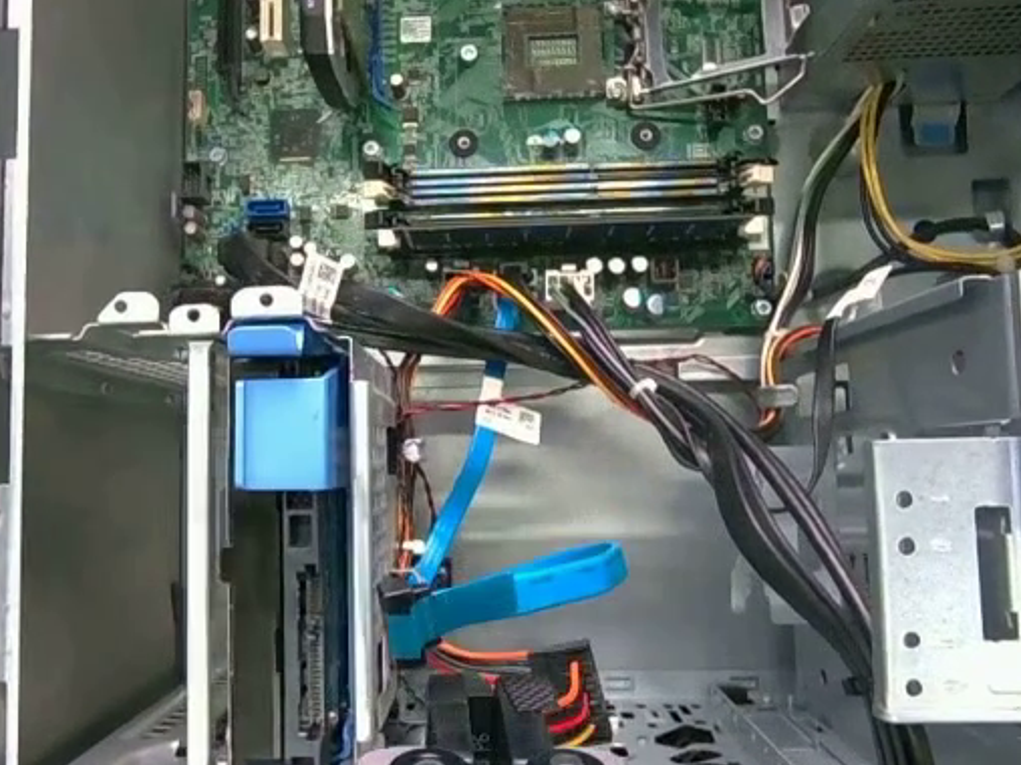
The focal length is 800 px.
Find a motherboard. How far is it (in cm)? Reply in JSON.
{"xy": [417, 113], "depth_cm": 33.5}
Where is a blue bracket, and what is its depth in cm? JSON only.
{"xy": [417, 631], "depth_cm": 23.2}
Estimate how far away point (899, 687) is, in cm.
17.0
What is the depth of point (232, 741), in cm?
18.9
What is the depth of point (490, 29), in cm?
33.6
